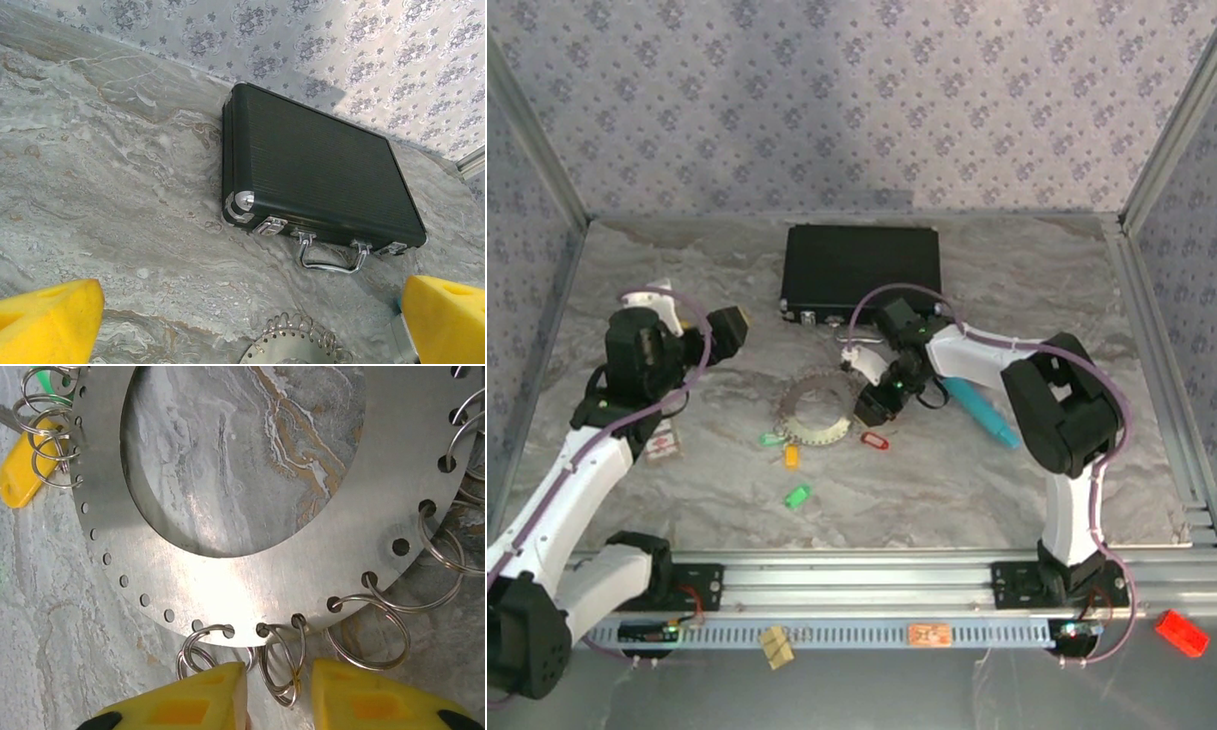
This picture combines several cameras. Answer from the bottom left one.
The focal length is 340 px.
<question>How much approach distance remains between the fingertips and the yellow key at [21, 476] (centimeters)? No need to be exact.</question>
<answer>Estimated 8 cm.</answer>
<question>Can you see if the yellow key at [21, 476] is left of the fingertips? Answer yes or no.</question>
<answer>yes</answer>
